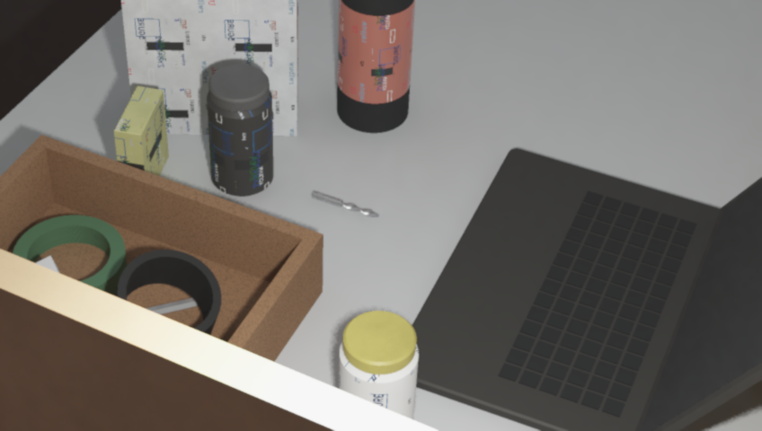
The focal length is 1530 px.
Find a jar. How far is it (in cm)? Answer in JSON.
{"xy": [240, 129], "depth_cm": 144.3}
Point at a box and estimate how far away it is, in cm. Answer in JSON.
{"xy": [143, 132], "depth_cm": 144.5}
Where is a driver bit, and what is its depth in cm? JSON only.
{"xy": [173, 306], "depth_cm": 138.7}
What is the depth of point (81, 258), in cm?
143.8
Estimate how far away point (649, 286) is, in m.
1.42
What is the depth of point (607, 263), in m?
1.44
